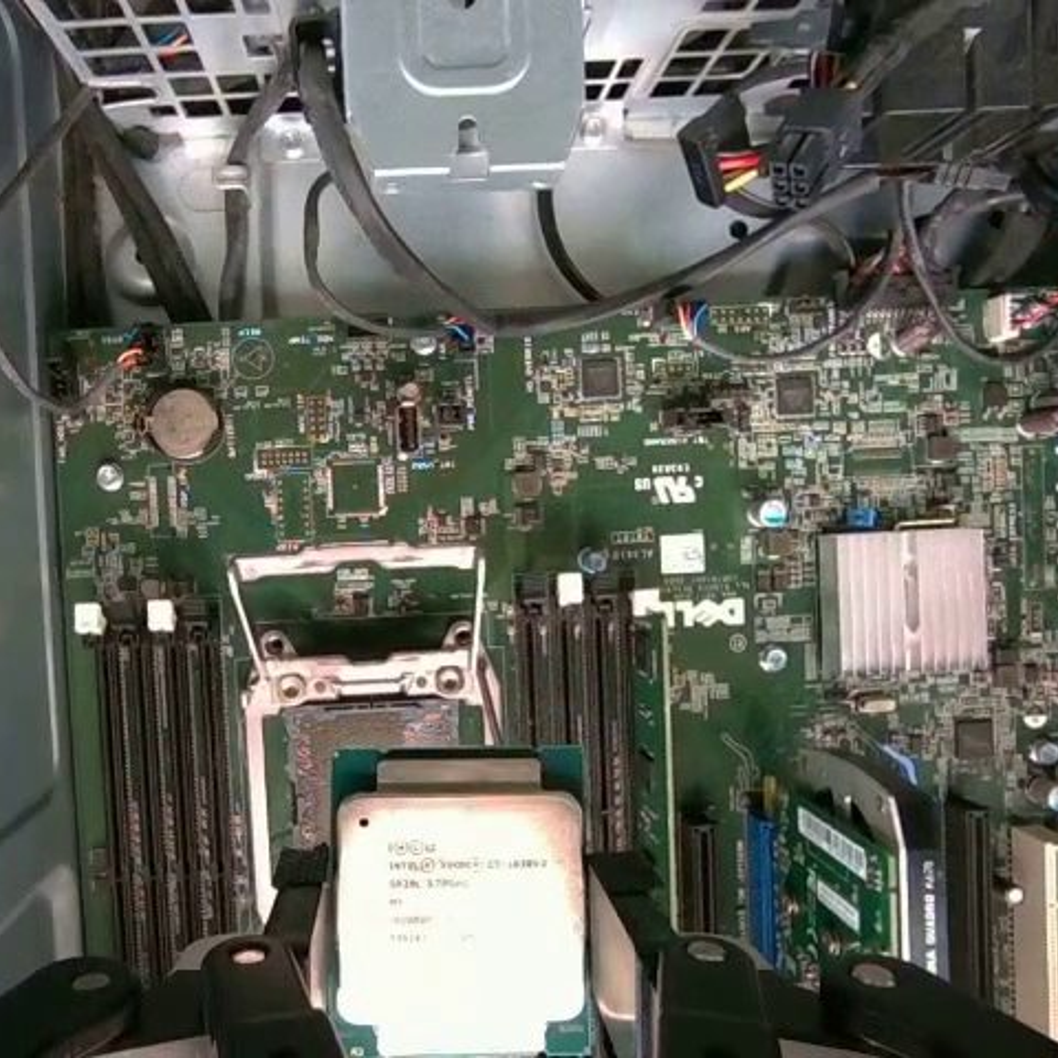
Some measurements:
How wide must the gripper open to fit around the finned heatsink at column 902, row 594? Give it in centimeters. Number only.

4.6

